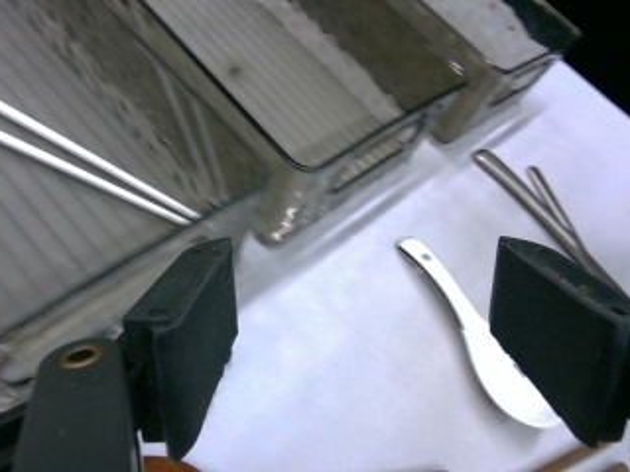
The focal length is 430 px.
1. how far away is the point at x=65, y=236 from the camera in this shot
21.9 cm
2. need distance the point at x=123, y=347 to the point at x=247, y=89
27.2 cm
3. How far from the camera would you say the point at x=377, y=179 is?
30.6 cm
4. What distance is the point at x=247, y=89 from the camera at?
31.0 cm
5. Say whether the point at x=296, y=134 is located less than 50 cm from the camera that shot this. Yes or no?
Yes
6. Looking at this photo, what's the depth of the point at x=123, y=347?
6.9 cm
